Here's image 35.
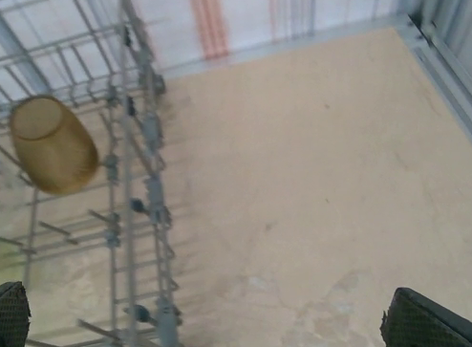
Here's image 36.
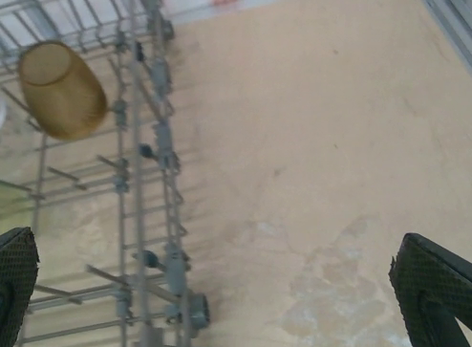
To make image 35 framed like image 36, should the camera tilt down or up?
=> down
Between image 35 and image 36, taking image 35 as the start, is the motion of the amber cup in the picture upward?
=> yes
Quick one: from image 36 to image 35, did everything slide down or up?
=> down
